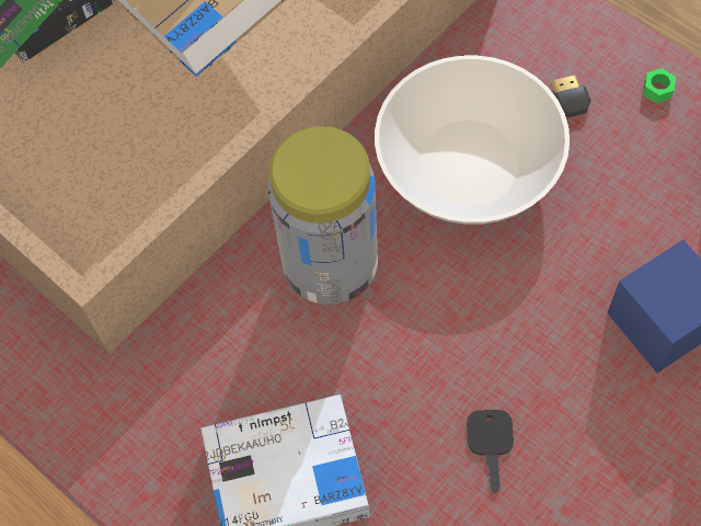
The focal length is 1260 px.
- Euclidean the plug at column 571, row 95–the spot at pixel column 367, row 173 (mm): 217
- Euclidean the bowl at column 471, row 139–the key at column 491, row 439 (mm): 210
- Euclidean the spot at pixel column 34, row 114–the box at column 286, row 467 (mm): 321
- Euclidean the spot at pixel column 616, row 0–the spot at pixel column 578, row 391 (mm): 844
